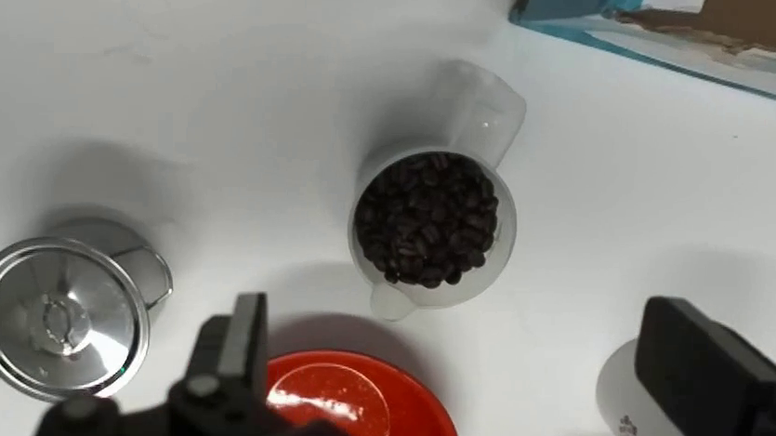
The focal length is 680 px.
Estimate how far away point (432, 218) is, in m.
0.35
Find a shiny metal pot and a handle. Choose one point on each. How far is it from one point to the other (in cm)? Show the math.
Shiny metal pot: pixel (63, 302), depth: about 37.0 cm
Handle: pixel (146, 249), depth: about 42.5 cm
Difference across the image: about 4.2 cm
Depth difference = 42.5 - 37.0 = 5.5 cm
Distance = sqrt(difference across the image^2 + depth difference^2) = sqrt(4.2^2 + 5.5^2) = 6.9 cm
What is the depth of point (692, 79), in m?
0.40
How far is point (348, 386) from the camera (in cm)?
46.4
